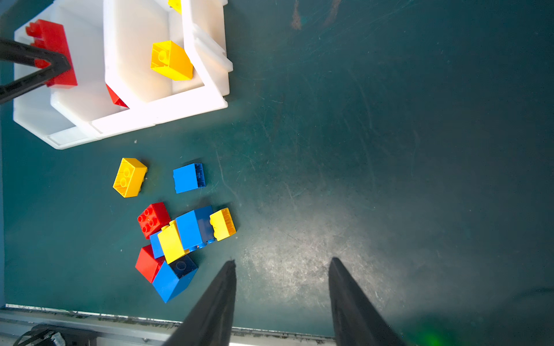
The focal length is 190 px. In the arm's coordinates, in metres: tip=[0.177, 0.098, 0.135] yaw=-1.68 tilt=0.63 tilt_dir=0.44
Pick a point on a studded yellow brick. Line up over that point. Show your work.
Studded yellow brick: pixel (220, 219)
Going straight down, the gripper lands at: (316, 216)
Error right in the picture ~ -0.117 m
Error up in the picture ~ -0.008 m
Picture right, in the arm's axes = (cos(yaw), sin(yaw)) = (cos(-1.68), sin(-1.68)) = (-0.109, -0.994)
Picture up, in the arm's axes = (-sin(yaw), cos(yaw)) = (0.994, -0.109)
Move = error right * picture right + error up * picture up = -0.117 * (-0.109, -0.994) + (-0.008) * (0.994, -0.109) = (0.005, 0.117) m
New position = tip + move = (0.177, 0.098) + (0.005, 0.117) = (0.182, 0.215) m
Length of the move = sqrt(0.005**2 + 0.117**2) = 0.117 m
Already lined up (within 0.02 m)? 0.117 >= 0.02, so no
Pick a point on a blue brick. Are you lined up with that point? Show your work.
Blue brick: pixel (189, 179)
Going straight down, the gripper lands at: (316, 216)
Error right in the picture ~ -0.167 m
Error up in the picture ~ 0.038 m
Picture right, in the arm's axes = (cos(yaw), sin(yaw)) = (cos(-1.68), sin(-1.68)) = (-0.109, -0.994)
Picture up, in the arm's axes = (-sin(yaw), cos(yaw)) = (0.994, -0.109)
Move = error right * picture right + error up * picture up = -0.167 * (-0.109, -0.994) + 0.038 * (0.994, -0.109) = (0.056, 0.162) m
New position = tip + move = (0.177, 0.098) + (0.056, 0.162) = (0.233, 0.260) m
Length of the move = sqrt(0.056**2 + 0.162**2) = 0.171 m
Lined up (within 0.02 m)? 0.171 >= 0.02, so no
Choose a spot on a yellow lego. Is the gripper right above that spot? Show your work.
Yellow lego: pixel (129, 178)
Going straight down, the gripper lands at: (316, 216)
Error right in the picture ~ -0.276 m
Error up in the picture ~ 0.039 m
Picture right, in the arm's axes = (cos(yaw), sin(yaw)) = (cos(-1.68), sin(-1.68)) = (-0.109, -0.994)
Picture up, in the arm's axes = (-sin(yaw), cos(yaw)) = (0.994, -0.109)
Move = error right * picture right + error up * picture up = -0.276 * (-0.109, -0.994) + 0.039 * (0.994, -0.109) = (0.069, 0.270) m
New position = tip + move = (0.177, 0.098) + (0.069, 0.270) = (0.246, 0.368) m
Length of the move = sqrt(0.069**2 + 0.270**2) = 0.279 m
Lined up (within 0.02 m)? 0.279 >= 0.02, so no
